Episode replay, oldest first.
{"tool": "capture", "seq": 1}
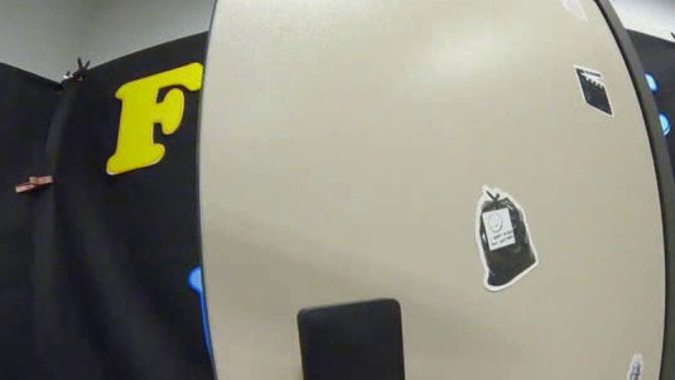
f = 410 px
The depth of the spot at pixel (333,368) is 10.0 centimeters.
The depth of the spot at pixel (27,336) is 73.4 centimeters.
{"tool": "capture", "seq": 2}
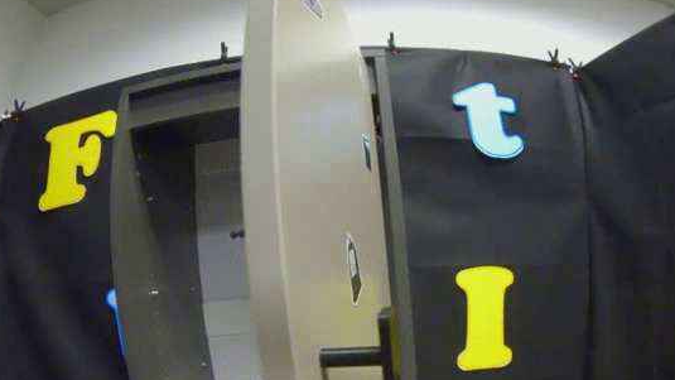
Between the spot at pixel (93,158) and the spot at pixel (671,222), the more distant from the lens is the spot at pixel (93,158).
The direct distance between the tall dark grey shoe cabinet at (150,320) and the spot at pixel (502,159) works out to 97.9 centimeters.
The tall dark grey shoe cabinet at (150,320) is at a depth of 52.3 centimeters.
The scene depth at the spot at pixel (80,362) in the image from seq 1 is 75.4 centimeters.
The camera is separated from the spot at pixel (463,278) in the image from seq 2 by 101.7 centimeters.
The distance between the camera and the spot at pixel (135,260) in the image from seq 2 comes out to 51.5 centimeters.
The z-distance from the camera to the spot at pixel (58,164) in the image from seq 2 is 95.2 centimeters.
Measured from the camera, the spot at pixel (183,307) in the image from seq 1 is 75.4 centimeters away.
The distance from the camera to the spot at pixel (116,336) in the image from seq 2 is 83.0 centimeters.
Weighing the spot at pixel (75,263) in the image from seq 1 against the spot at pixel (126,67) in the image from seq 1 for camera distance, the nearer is the spot at pixel (75,263) in the image from seq 1.
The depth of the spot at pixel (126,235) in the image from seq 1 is 81.9 centimeters.
